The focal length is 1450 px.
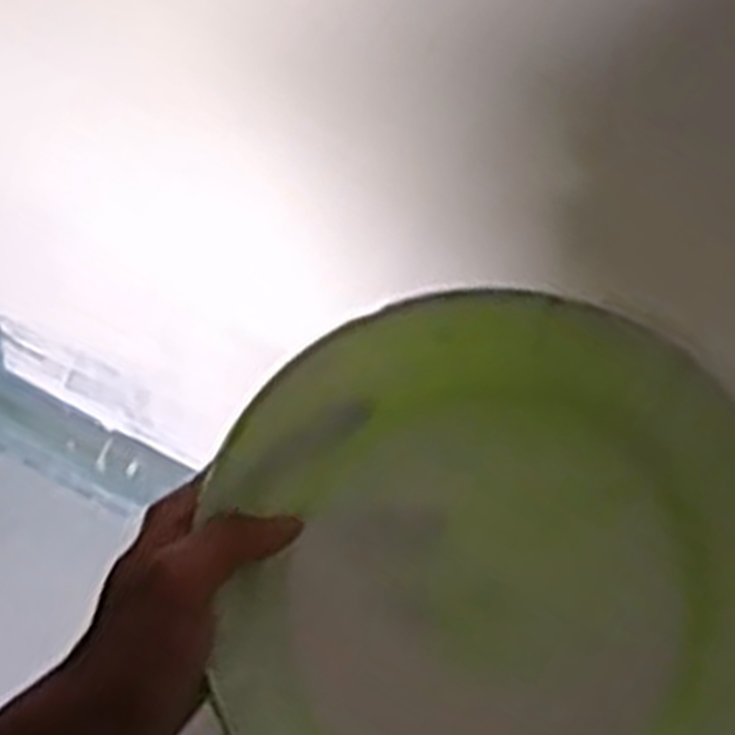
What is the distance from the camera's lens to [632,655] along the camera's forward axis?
0.54 meters

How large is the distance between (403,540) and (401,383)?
2.34 inches

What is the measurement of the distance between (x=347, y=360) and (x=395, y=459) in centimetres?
4.2

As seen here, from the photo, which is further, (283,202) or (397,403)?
(283,202)

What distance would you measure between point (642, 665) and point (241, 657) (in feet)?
0.48

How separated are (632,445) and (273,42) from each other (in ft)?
2.09

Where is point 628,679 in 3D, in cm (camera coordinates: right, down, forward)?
(9.5, 11.4, 53.7)

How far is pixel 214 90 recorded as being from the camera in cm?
111.4

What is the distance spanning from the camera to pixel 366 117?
1.11m

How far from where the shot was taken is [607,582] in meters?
0.55

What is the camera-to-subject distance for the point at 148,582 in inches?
19.47

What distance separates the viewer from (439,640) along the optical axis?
543 mm

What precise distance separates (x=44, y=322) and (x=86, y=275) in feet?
0.17

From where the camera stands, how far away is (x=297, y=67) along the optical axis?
3.633 feet

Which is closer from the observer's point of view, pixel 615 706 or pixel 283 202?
pixel 615 706

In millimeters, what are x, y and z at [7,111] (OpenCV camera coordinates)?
(-274, -196, 1098)

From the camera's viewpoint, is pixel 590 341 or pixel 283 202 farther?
pixel 283 202

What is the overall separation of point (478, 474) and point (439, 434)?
0.02 meters

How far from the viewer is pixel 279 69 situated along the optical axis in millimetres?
1107

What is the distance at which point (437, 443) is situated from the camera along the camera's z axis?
21.78 inches

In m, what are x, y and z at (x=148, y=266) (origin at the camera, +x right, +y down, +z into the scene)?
(-0.174, -0.080, 1.153)
